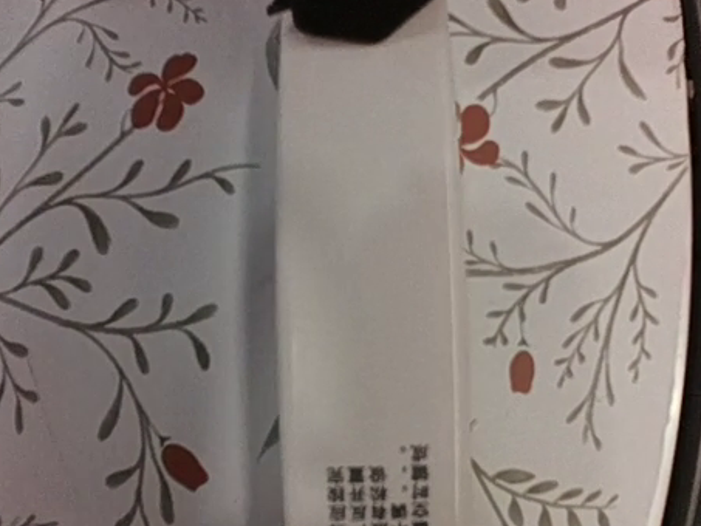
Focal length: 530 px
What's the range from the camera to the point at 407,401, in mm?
Close to 73 mm.

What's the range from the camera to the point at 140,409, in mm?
Close to 97 mm.

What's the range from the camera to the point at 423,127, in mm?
Close to 78 mm.

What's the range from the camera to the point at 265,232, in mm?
Close to 102 mm.

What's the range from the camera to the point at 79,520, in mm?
Close to 94 mm.

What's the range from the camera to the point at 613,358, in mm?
Close to 100 mm.

